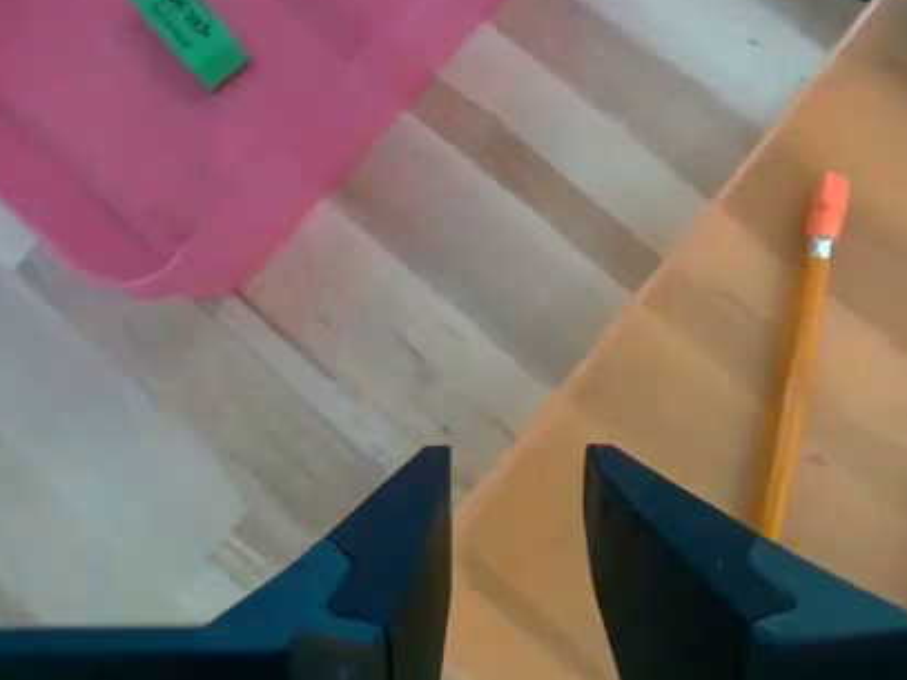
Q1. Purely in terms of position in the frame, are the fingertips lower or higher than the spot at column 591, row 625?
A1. higher

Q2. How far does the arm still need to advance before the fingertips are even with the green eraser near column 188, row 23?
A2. approximately 18.1 cm

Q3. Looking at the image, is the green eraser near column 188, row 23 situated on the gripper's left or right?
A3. left

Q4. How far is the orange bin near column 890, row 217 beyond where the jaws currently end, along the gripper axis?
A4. approximately 15.9 cm

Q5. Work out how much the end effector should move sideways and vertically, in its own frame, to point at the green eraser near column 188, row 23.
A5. 10.6 cm to the left and 7.5 cm up

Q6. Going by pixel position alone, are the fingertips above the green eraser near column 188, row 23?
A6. no

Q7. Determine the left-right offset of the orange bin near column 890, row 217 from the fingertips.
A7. 14.2 cm to the right

